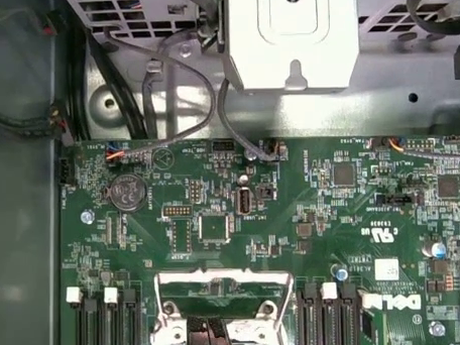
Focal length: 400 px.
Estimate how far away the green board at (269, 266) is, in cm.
22.6
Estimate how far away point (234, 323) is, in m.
0.214
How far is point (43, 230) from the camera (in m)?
0.216
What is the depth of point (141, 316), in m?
0.225
